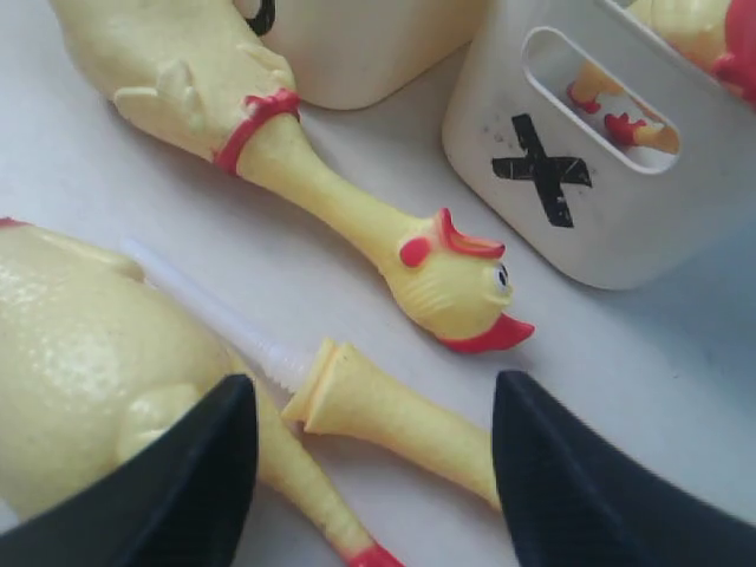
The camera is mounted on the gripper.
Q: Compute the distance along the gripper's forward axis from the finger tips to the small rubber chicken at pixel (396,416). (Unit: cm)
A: 9.4 cm
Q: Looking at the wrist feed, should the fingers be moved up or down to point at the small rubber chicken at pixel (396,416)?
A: down
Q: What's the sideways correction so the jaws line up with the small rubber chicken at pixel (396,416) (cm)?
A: right 1.0 cm
